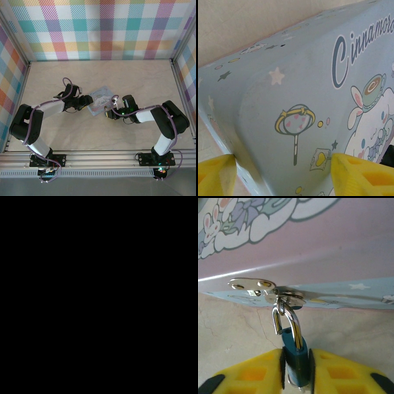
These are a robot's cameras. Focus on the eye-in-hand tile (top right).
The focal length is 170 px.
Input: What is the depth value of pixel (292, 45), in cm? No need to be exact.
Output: The depth is 8 centimetres.
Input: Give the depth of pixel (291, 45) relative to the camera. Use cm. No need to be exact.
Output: Looks like 8 centimetres.
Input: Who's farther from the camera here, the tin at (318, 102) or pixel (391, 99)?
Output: I think pixel (391, 99).
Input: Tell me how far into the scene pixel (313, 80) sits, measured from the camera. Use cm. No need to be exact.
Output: 8 centimetres.
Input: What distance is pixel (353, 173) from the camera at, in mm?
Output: It's roughly 69 millimetres from the lens.
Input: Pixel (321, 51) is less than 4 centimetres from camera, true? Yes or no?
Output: no
